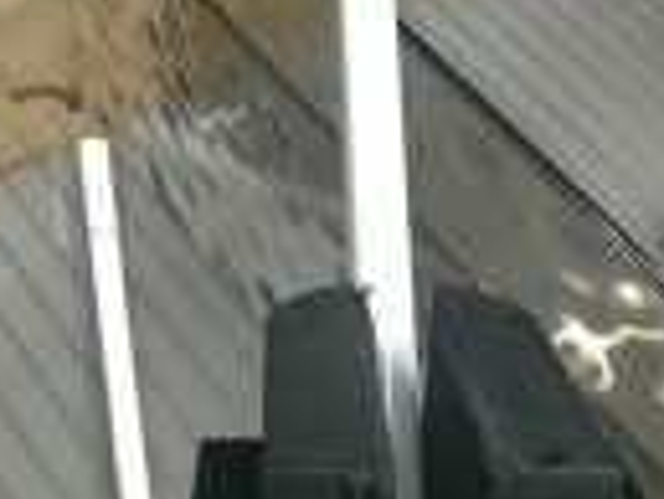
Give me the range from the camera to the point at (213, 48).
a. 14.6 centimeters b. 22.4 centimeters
b. 22.4 centimeters
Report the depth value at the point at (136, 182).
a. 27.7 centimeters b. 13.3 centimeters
a. 27.7 centimeters
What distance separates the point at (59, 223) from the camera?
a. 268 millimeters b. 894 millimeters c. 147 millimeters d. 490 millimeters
a. 268 millimeters
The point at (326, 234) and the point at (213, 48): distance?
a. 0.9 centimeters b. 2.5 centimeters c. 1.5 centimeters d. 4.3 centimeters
d. 4.3 centimeters
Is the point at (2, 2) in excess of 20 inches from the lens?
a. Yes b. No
b. No
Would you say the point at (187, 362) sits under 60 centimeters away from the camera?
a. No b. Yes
b. Yes
